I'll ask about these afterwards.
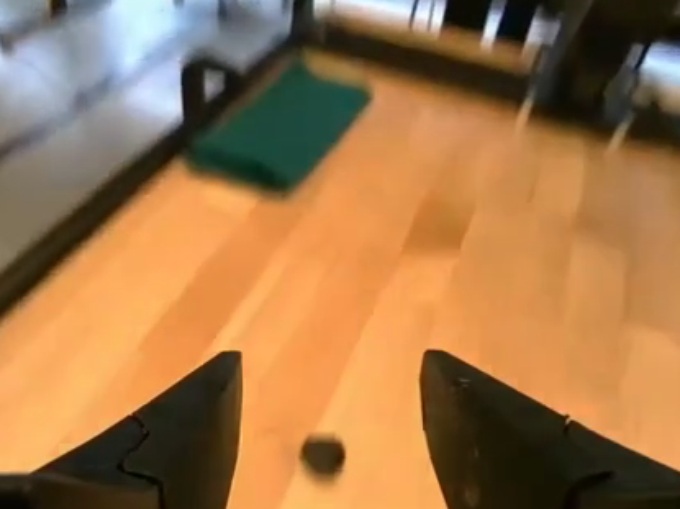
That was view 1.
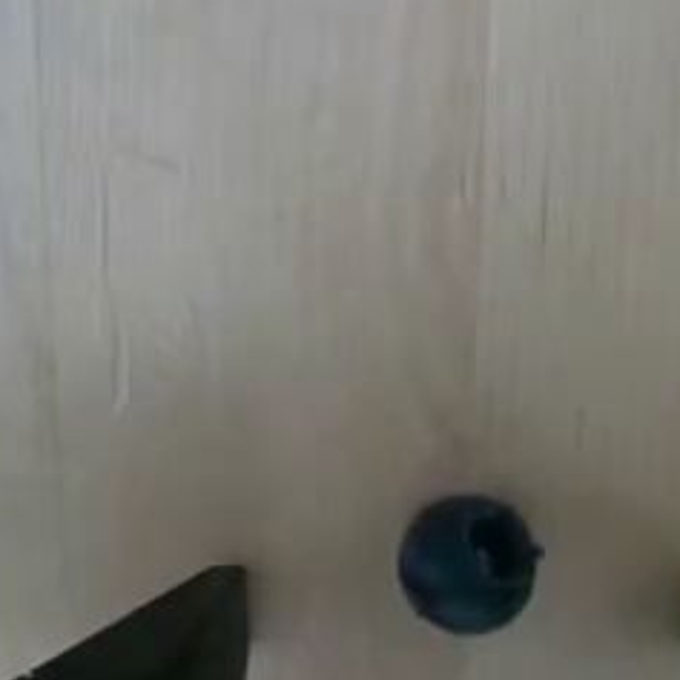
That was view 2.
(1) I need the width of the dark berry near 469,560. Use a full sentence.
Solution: The dark berry near 469,560 has a width of 1.5 centimetres.
